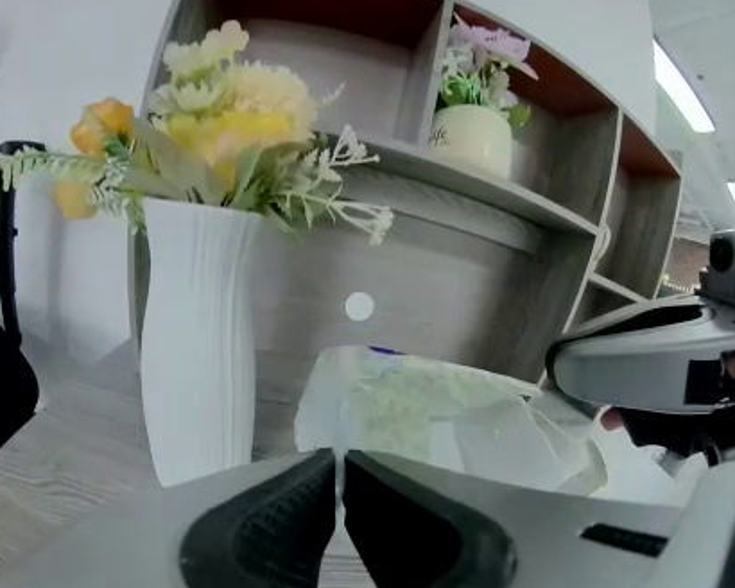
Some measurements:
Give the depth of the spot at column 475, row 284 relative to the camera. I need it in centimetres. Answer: 48.7 centimetres
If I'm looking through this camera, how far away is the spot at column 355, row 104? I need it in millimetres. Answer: 373 millimetres
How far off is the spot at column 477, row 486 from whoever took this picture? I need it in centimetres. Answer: 6.9 centimetres
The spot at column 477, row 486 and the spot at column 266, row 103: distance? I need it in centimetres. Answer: 19.6 centimetres
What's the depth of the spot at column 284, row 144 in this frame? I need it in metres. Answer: 0.135 metres
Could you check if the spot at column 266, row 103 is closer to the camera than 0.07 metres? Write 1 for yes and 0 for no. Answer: 0
